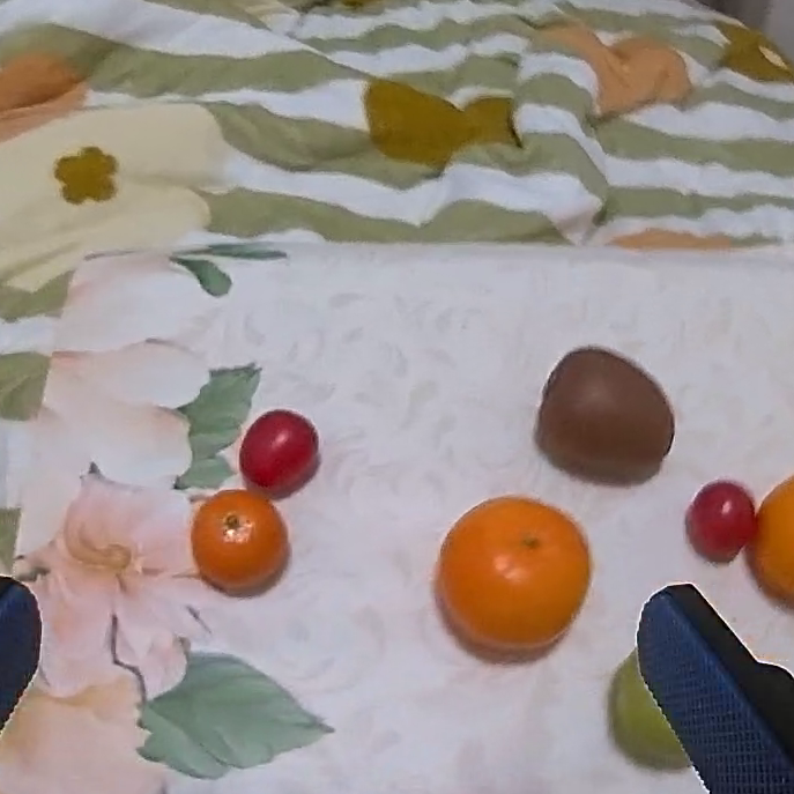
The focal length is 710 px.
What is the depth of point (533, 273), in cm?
38.4
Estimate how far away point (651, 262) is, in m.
0.40
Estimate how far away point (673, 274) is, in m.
0.39
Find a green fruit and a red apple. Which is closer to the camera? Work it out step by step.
Green fruit: pixel (639, 731), depth ≈ 21.7 cm
Red apple: pixel (280, 449), depth ≈ 28.8 cm
Compare the depths: 21.7 < 28.8
Answer: green fruit
